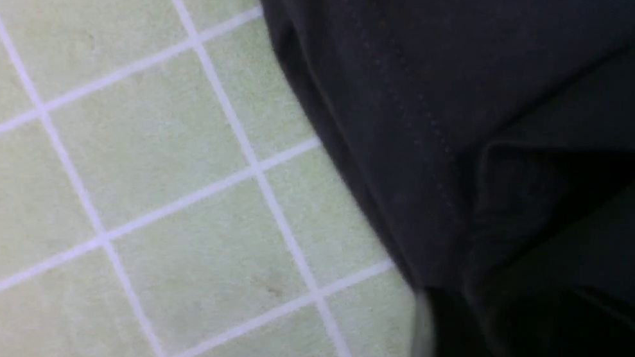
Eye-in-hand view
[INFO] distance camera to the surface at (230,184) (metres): 0.161
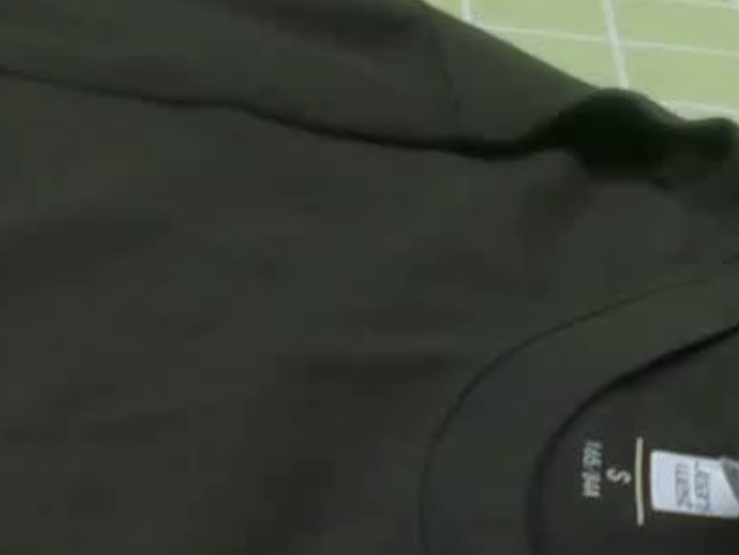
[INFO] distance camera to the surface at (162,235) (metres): 0.427
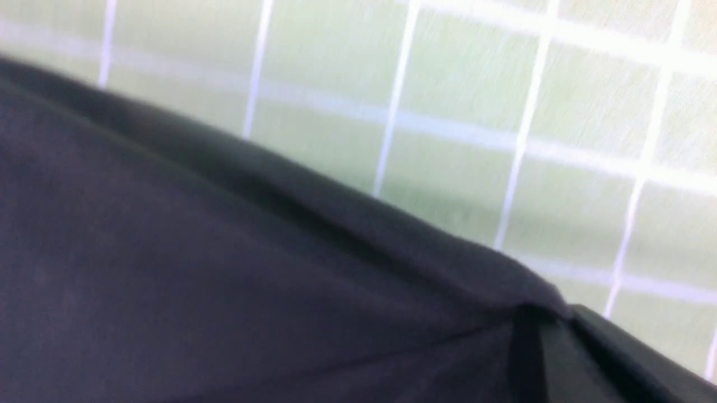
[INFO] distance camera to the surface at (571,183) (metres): 0.175
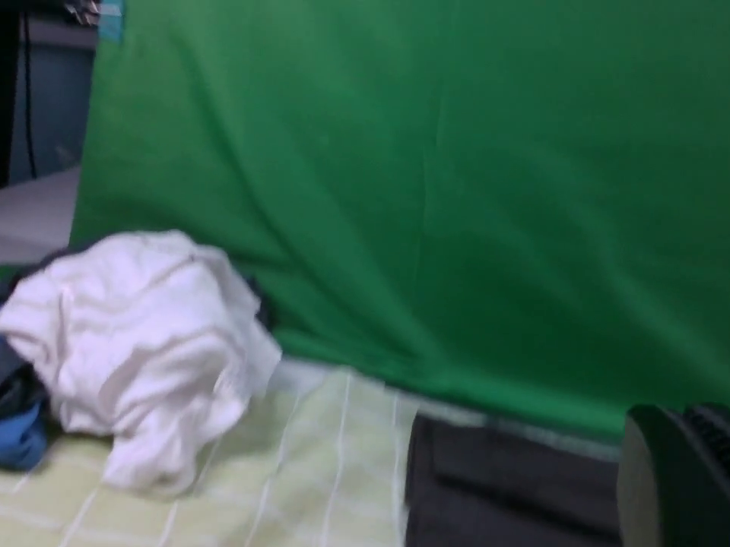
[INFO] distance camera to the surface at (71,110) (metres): 1.373
